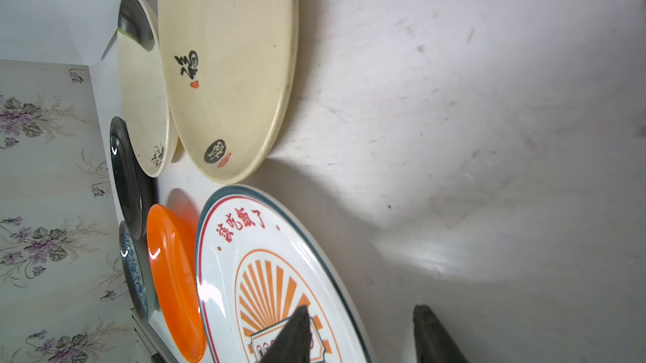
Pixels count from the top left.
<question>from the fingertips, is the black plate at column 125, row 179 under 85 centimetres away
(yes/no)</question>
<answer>Yes</answer>
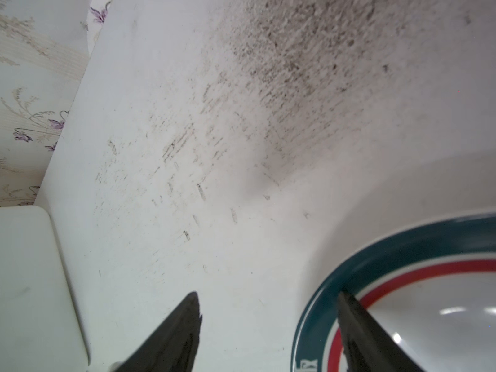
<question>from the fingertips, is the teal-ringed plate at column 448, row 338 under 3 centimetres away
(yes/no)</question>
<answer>No</answer>
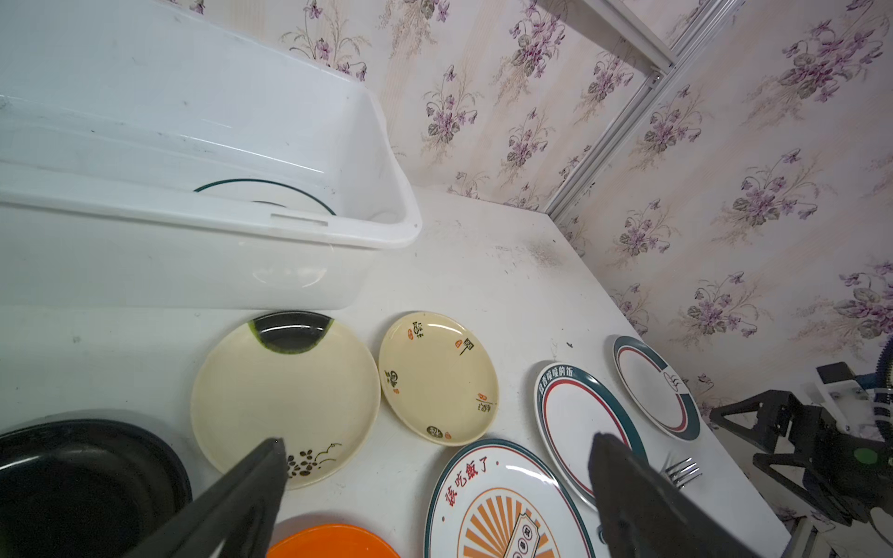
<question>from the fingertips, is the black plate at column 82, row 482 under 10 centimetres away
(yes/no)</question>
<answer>No</answer>
